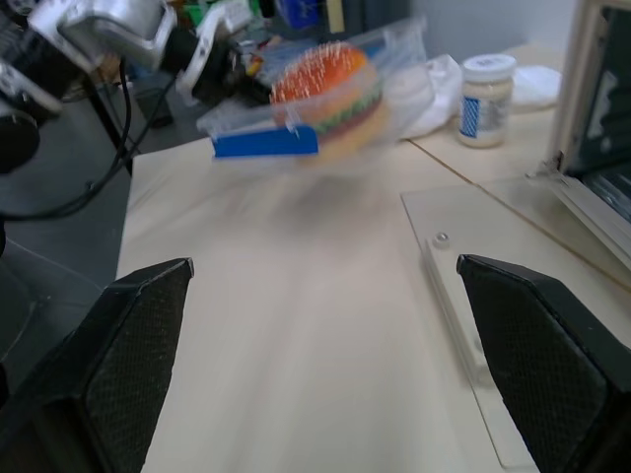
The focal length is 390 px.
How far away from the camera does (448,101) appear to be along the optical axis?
52.1 centimetres

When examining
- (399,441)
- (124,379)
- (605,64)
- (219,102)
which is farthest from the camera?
(219,102)

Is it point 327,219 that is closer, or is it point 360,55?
point 360,55

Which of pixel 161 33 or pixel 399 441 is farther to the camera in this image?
pixel 161 33

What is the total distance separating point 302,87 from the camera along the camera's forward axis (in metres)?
0.337

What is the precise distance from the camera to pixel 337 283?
0.343 m

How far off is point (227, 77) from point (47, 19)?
5.93 inches

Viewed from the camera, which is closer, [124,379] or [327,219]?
[124,379]

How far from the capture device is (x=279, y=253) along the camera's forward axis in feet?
1.271

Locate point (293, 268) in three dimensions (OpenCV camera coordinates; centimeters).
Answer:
(-1.5, 3.4, 36.7)

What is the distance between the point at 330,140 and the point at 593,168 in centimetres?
23.9

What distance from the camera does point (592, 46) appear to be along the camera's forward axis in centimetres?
28.9

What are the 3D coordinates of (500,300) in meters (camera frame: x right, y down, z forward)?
(0.040, 0.014, 0.082)

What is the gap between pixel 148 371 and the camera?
0.073 meters

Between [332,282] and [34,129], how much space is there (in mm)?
305

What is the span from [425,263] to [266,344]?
152 millimetres

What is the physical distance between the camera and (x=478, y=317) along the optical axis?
9.2cm

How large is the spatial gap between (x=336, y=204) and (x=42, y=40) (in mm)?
306

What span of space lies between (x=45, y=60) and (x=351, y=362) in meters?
0.358

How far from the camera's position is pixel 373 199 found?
43.4cm

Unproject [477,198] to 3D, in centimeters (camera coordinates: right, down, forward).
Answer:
(17.3, -3.5, 40.0)

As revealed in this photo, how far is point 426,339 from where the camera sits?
28.0 cm

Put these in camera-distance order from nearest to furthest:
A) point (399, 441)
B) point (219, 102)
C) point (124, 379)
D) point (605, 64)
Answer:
1. point (124, 379)
2. point (399, 441)
3. point (605, 64)
4. point (219, 102)
